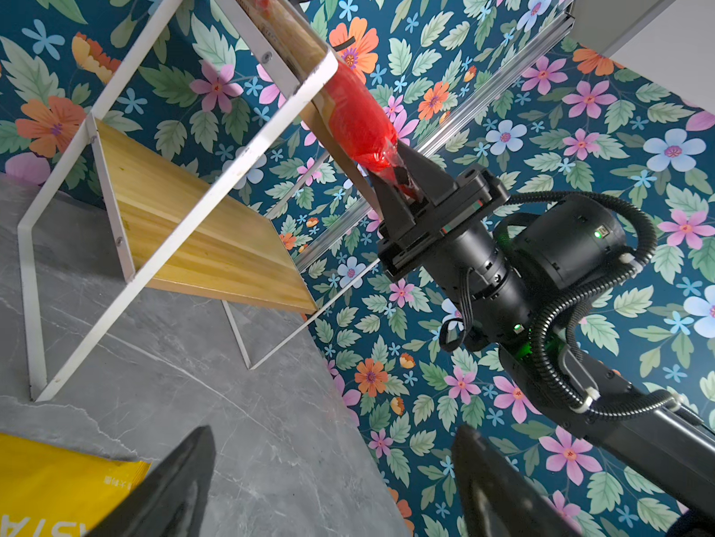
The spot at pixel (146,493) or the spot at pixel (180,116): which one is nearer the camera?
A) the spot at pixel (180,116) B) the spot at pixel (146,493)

B)

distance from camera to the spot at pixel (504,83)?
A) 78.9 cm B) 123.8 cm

A)

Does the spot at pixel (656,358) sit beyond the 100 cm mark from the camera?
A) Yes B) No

B)

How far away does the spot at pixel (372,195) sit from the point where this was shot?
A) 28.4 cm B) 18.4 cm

A)

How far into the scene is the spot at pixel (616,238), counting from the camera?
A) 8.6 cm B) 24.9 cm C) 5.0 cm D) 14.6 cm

B)

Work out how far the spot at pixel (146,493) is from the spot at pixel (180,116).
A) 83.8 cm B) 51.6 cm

B)

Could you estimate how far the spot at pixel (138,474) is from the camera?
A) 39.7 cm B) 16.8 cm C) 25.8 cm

C)

